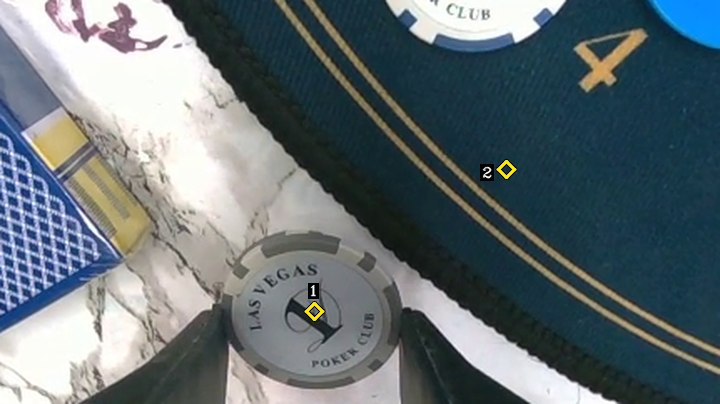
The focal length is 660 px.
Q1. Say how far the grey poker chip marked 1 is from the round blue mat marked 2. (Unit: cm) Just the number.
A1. 5.3

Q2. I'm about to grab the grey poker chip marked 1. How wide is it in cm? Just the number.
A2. 3.7

